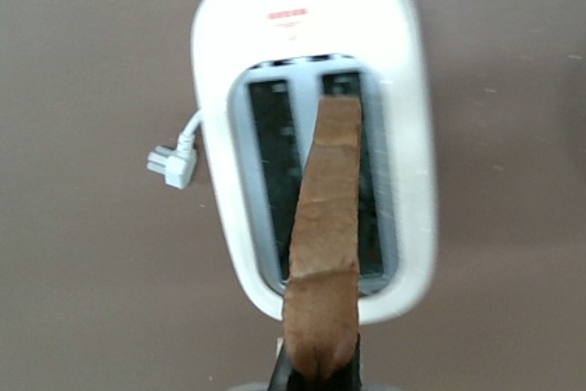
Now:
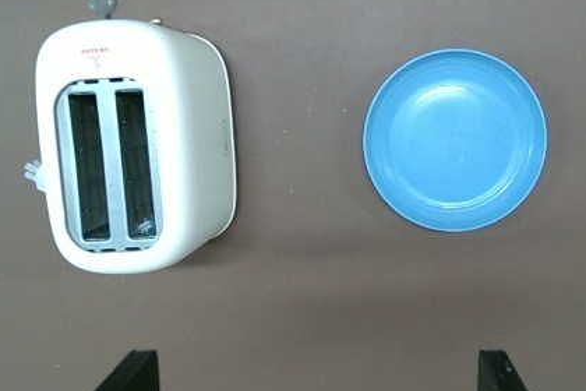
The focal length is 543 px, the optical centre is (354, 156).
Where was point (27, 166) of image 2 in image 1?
[151, 157]
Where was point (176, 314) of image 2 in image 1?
hidden
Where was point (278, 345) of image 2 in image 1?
[476, 351]
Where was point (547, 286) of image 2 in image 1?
out of view
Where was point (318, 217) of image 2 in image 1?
[534, 199]
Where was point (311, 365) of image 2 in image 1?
[518, 371]
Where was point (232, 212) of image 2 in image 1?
hidden
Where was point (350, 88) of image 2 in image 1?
out of view
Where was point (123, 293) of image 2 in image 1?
hidden
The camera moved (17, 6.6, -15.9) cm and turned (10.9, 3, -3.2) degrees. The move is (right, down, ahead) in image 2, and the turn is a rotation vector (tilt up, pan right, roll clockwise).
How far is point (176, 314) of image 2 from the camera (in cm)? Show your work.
Same point in image 1: hidden, so can't triangulate
Depth: about 64.6 cm
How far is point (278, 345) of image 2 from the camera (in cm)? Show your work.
Same point in image 1: (476, 351)
Lens distortion: small
With the camera's turn undone = (476, 351) rotated by (-10.9, -3, 3.2) degrees = (441, 481)
Parallax in x = 441 - 278 = 163 px
Pixels from centre = 441 - 354 = 87 px
Depth = (focal length * move right - pixels from centre * move ahead) / parallax = (543 * 17 - 87 * (-15.9)) / 163 = (9231 - (-1383.3)) / 163 = 10614.3 / 163 = 65.1 cm
